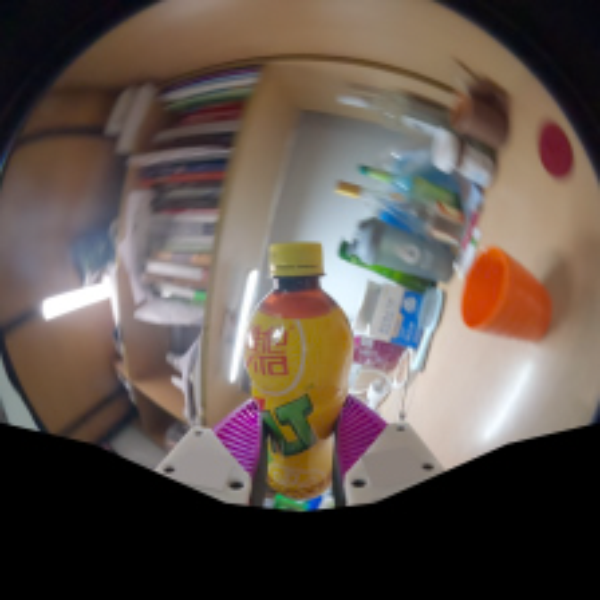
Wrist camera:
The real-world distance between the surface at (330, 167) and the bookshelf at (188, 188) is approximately 45 cm.
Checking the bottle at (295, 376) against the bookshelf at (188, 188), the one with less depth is the bottle.
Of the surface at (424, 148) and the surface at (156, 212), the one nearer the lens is the surface at (424, 148).
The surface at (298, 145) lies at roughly 67 cm from the camera.
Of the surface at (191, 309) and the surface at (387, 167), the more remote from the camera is the surface at (191, 309).
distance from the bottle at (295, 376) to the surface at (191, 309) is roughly 52 cm
